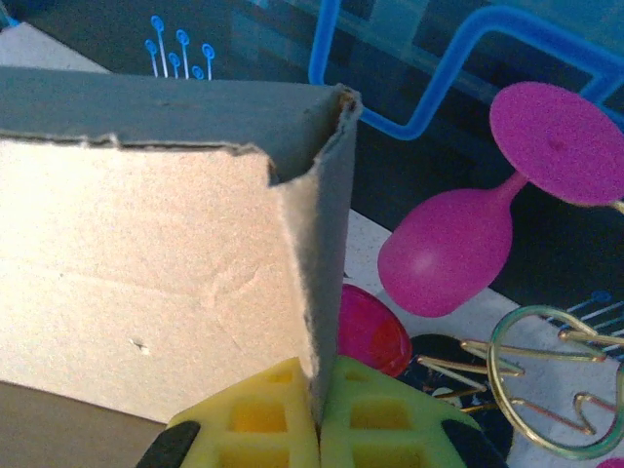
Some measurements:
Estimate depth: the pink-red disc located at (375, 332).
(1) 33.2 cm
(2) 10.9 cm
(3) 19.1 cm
1
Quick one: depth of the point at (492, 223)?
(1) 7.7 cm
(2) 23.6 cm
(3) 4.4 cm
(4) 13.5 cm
2
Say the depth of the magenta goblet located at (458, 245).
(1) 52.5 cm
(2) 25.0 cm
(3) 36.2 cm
2
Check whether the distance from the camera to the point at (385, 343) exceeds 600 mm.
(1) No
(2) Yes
1
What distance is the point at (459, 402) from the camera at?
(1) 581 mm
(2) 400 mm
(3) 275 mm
2
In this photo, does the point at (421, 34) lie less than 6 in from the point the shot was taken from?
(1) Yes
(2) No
2
